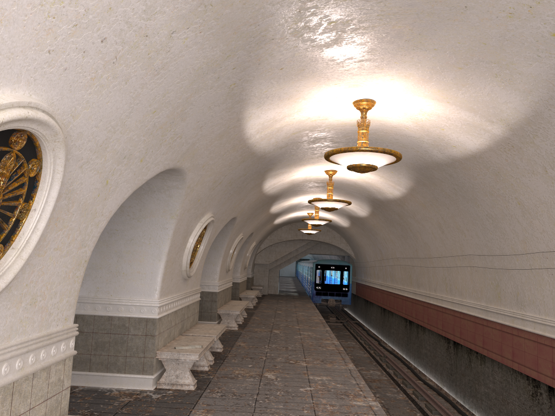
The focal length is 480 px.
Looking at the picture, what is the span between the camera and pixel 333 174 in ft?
36.5

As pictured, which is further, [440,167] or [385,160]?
[440,167]

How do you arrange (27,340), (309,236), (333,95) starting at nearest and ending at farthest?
1. (27,340)
2. (333,95)
3. (309,236)

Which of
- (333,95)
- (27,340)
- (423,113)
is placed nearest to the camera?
(27,340)

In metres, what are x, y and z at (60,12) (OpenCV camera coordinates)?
(-1.05, -0.95, 2.32)

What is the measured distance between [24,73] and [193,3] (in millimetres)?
1171

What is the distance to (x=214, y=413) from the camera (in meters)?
5.79

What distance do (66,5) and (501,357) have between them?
28.1ft

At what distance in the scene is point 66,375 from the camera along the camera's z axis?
4.00 metres

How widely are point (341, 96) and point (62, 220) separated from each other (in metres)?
3.84

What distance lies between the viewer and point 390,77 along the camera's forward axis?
217 inches

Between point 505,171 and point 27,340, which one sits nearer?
point 27,340

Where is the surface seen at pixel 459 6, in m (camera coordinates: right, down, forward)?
(1.49, -1.65, 3.94)

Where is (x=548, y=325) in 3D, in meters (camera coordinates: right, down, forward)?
(3.88, 1.69, 6.89)

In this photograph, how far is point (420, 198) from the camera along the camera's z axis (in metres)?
10.3

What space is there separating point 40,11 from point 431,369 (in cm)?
1257

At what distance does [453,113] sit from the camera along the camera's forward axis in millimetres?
6075

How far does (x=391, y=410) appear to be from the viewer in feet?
33.1

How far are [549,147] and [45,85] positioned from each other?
202 inches

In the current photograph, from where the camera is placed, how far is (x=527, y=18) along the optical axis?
3.85 metres

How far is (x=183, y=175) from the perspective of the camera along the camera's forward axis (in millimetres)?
5841

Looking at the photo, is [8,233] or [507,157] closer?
[8,233]

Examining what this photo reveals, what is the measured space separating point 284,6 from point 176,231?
4050 millimetres
